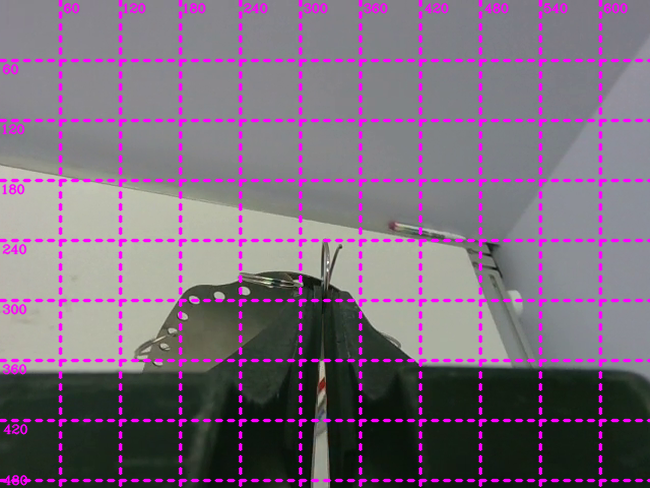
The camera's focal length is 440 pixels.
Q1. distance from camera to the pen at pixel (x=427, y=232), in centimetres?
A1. 67.0 cm

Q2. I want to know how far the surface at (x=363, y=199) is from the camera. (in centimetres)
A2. 63.7 cm

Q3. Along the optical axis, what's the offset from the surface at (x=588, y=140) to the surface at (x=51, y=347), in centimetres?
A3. -17.2 cm

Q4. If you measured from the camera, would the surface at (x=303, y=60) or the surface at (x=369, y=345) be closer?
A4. The surface at (x=369, y=345)

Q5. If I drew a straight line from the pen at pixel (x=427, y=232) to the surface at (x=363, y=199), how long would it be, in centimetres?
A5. 11.6 cm

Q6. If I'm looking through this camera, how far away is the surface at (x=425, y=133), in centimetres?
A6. 56.5 cm

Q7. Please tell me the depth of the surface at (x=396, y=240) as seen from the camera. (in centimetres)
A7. 62.6 cm

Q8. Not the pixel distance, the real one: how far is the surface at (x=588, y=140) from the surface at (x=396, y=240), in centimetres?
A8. 27.8 cm

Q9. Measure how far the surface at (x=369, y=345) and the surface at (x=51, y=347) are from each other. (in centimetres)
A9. 38.6 cm

